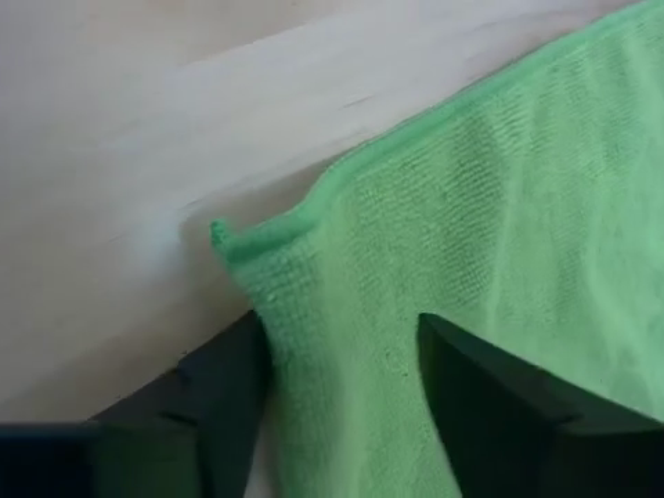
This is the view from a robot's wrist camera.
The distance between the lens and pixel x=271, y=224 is 86 millimeters.
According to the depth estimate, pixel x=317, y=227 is 91 millimeters from the camera.
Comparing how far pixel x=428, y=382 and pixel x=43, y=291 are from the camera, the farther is pixel x=428, y=382.
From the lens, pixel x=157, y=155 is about 83 millimeters away.
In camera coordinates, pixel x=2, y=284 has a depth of 72 millimeters.
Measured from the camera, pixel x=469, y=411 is 80 millimeters away.
